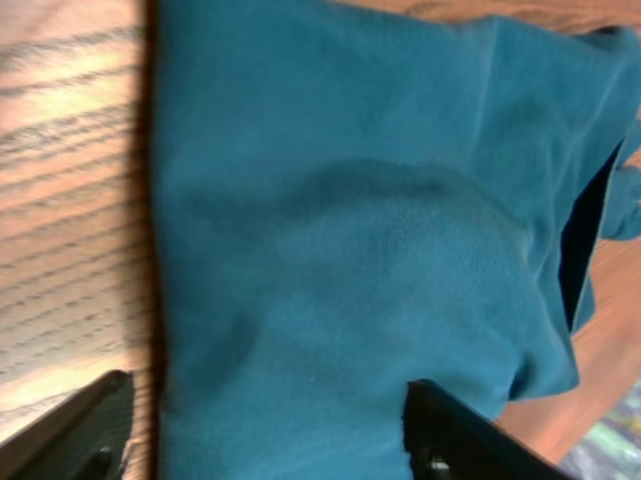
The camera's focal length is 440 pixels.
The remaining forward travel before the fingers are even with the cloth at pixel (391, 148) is 10.3cm.
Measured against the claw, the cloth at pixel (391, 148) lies right.
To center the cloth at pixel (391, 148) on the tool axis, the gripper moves 4.9cm to the right and 2.9cm up.
